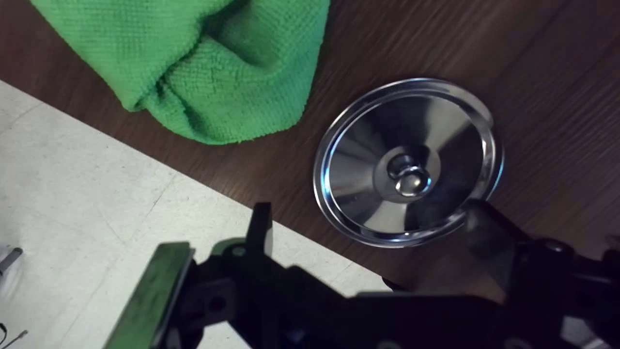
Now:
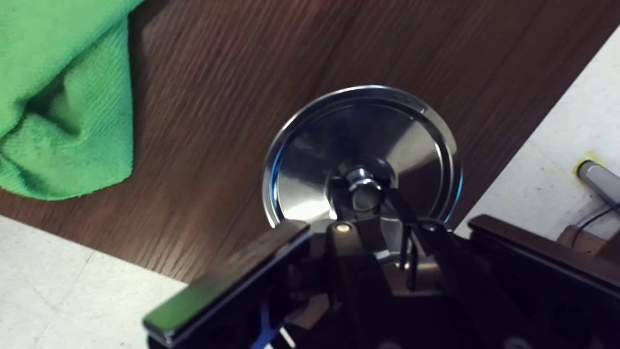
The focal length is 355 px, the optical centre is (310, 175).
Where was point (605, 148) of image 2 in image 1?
out of view
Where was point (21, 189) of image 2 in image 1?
[184, 129]
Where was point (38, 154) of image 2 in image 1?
[214, 87]
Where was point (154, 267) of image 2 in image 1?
[299, 229]
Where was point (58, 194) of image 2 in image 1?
[217, 138]
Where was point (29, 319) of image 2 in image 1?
[102, 250]
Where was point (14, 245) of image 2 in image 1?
[91, 181]
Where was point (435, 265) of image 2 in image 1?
on the gripper
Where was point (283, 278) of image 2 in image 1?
on the gripper
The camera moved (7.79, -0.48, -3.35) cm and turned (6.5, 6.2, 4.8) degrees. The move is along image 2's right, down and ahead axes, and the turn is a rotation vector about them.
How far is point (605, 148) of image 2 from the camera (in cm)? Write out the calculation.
Same point in image 1: out of view, so can't triangulate
Depth by eye ≈ 95.2 cm
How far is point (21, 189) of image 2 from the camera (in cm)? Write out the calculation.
Same point in image 1: (184, 129)
Lens distortion: small
Without the rotation = (184, 129) rotated by (-6.5, -6.2, -4.8) degrees = (138, 181)
Disparity in x = 138 − 21 = 117 px
Pixels from centre = 138 − 310 = -172 px
Depth = (focal length × move right − pixels from centre × move ahead) / disparity = (355 × 7.79 − (-172) × (-3.35)) / 117 = (2765.45 − 576.2) / 117 = 2189.25 / 117 = 18.7 cm
